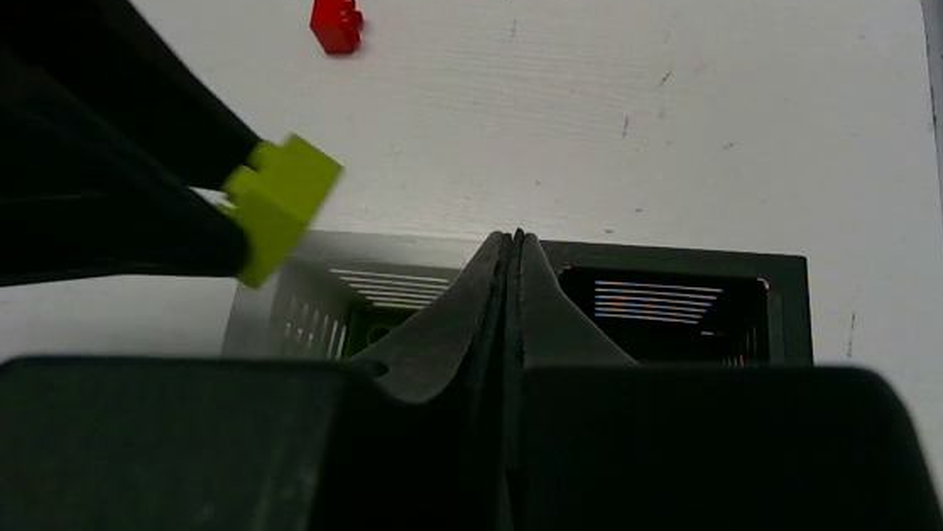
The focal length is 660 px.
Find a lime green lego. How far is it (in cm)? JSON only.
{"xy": [276, 195], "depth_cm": 17.7}
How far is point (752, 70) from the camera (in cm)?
42.6
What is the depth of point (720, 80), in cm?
42.4
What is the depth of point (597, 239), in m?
0.387
